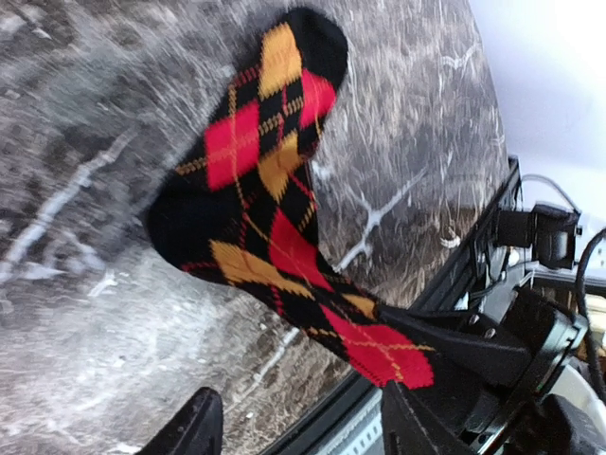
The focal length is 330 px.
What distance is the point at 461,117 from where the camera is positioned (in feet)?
1.218

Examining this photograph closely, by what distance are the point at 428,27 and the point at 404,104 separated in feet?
0.451

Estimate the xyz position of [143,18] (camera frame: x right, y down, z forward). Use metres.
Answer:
(-0.086, -0.119, 0.144)

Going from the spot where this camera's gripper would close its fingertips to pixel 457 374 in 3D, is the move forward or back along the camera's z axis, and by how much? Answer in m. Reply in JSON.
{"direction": "forward", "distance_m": 0.033}

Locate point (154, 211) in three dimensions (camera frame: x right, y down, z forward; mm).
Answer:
(-74, -9, 162)

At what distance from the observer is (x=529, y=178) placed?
55.4 centimetres

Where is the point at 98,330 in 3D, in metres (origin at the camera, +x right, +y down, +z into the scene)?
(-0.105, 0.054, 0.147)

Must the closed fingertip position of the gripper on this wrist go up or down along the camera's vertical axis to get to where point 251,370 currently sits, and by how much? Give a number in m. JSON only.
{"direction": "down", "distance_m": 0.043}

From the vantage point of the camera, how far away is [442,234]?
0.350 meters

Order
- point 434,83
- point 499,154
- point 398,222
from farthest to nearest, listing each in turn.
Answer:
1. point 499,154
2. point 434,83
3. point 398,222

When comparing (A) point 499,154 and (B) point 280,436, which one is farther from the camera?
(A) point 499,154

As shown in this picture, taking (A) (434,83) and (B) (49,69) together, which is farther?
(A) (434,83)

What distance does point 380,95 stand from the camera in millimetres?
267

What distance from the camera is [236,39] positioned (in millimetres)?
181

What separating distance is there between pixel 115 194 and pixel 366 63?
226 millimetres

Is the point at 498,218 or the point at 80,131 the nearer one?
the point at 80,131

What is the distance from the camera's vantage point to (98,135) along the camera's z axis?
0.462ft

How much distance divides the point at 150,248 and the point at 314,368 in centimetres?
15.9

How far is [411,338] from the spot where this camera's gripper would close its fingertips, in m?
0.064

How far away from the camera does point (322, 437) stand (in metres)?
0.258

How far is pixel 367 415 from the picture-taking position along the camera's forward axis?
293mm

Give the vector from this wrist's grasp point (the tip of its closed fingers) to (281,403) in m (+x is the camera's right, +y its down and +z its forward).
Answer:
(-0.012, 0.080, 0.134)

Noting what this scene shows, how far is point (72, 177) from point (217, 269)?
9.0cm

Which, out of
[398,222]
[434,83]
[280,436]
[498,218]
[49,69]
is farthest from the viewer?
[498,218]

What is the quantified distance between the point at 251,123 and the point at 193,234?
7.6cm

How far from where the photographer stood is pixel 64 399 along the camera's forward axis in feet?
0.436

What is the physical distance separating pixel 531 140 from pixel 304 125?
1.834 ft
